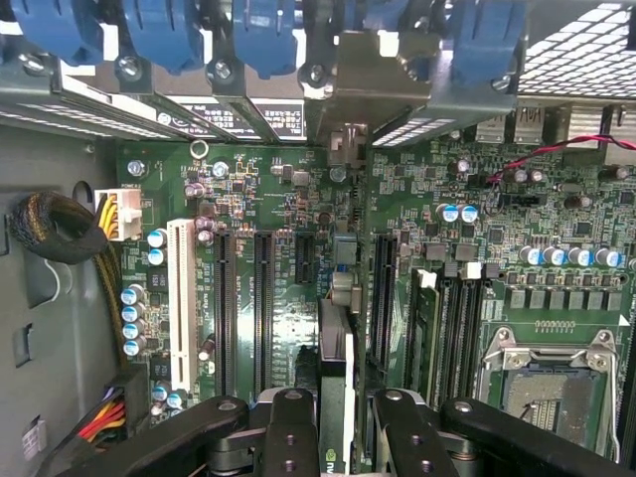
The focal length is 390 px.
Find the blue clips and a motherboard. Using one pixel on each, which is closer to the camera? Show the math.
Blue clips: pixel (263, 34), depth ≈ 7.2 cm
Motherboard: pixel (437, 179), depth ≈ 19.7 cm
Comparison: 7.2 < 19.7
Closer to the camera: blue clips
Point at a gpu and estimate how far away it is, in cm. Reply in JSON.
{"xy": [335, 382], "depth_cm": 13.3}
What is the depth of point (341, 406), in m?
0.134
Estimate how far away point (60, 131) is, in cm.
15.2
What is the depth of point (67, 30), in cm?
7.2
